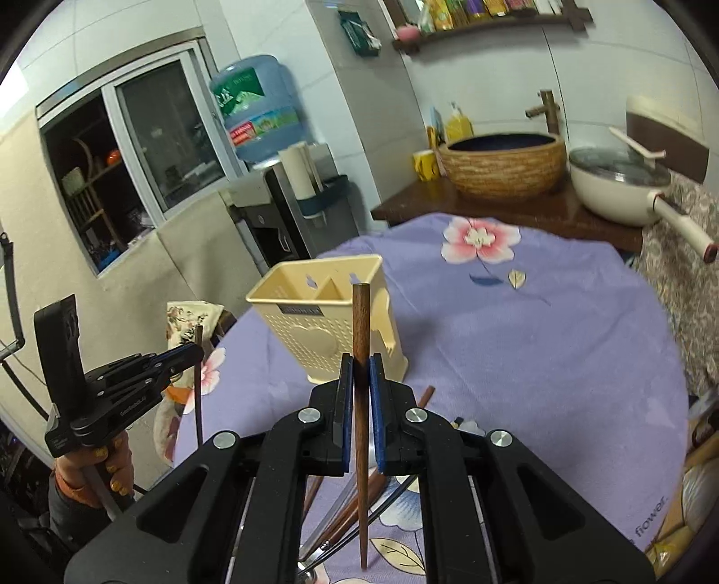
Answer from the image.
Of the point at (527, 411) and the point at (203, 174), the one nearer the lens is the point at (527, 411).
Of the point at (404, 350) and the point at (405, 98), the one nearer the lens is the point at (404, 350).
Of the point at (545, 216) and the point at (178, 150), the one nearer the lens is the point at (545, 216).
